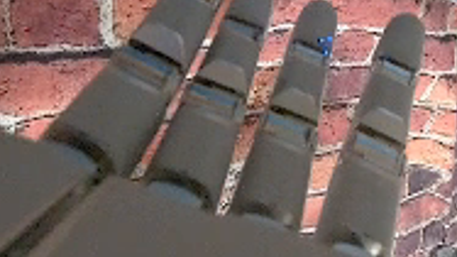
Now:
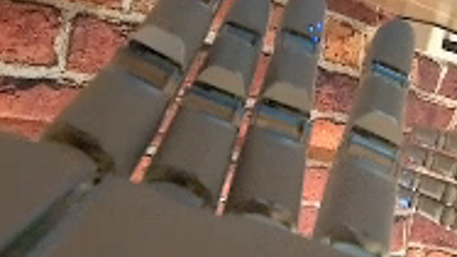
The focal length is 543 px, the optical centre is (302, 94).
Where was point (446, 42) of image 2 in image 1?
out of view
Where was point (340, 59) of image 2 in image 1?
out of view
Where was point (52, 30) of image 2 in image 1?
out of view
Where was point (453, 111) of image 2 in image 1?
out of view
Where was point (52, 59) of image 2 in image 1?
out of view
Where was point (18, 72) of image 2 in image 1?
out of view
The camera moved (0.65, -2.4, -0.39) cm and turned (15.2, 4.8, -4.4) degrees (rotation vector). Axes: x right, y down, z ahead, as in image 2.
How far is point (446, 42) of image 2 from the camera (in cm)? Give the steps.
Same point in image 1: out of view, so can't triangulate
Depth by eye ≈ 96.1 cm
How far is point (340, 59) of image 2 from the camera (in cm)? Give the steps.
Same point in image 1: out of view, so can't triangulate
Depth by eye ≈ 86.7 cm
